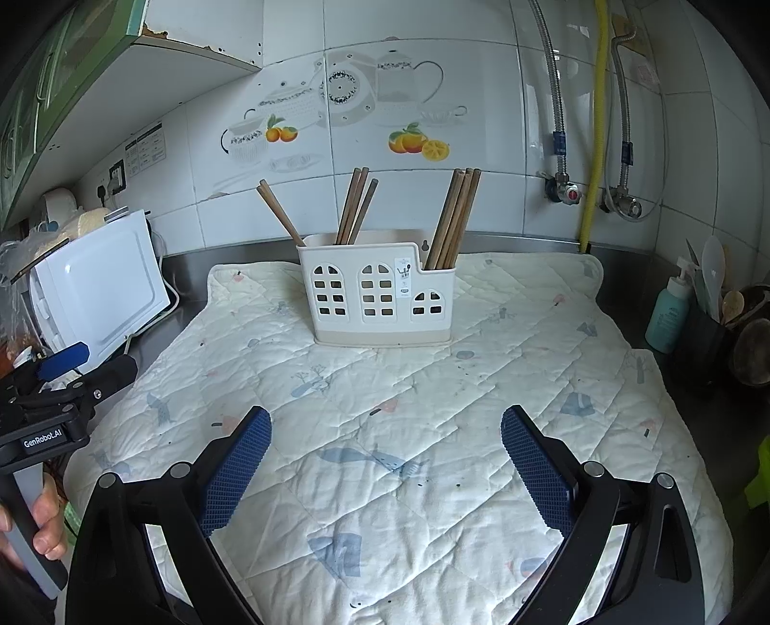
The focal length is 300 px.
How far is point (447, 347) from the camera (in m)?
0.388
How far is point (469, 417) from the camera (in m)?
0.282
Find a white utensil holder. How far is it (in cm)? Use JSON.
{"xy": [370, 293], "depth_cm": 36.2}
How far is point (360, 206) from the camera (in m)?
0.304
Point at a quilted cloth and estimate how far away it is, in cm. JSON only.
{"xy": [386, 504], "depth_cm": 20.9}
